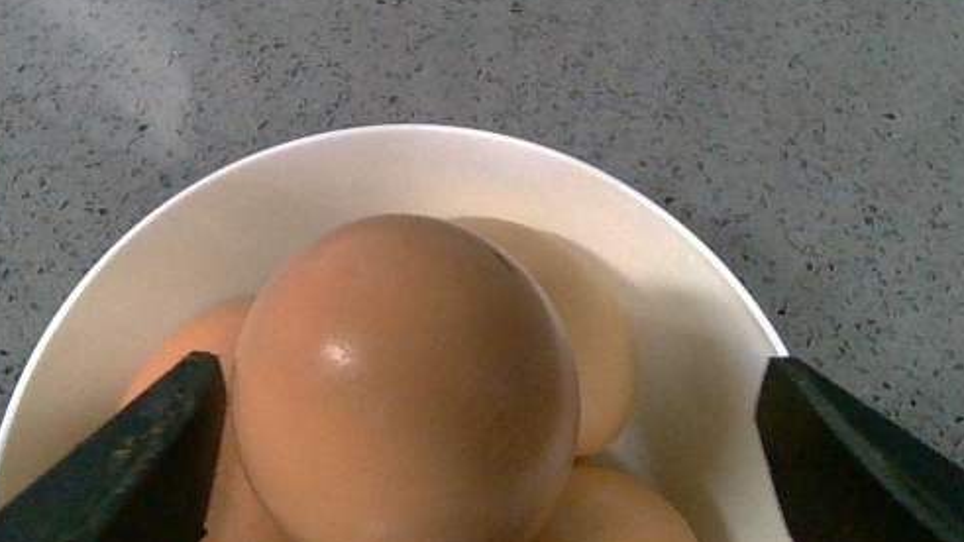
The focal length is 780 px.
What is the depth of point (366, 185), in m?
0.146
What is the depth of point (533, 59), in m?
0.228
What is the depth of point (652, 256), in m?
0.133
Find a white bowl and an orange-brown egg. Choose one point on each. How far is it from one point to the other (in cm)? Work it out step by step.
White bowl: at (207, 250), depth ≈ 13.8 cm
Orange-brown egg: at (574, 279), depth ≈ 13.0 cm
Offset across the image ≈ 6.3 cm
Depth offset = 13.8 − 13.0 = 0.8 cm
Straight-line distance = √(offset across the image² + depth offset²) = √(6.3² + 0.8²) = 6.4 cm
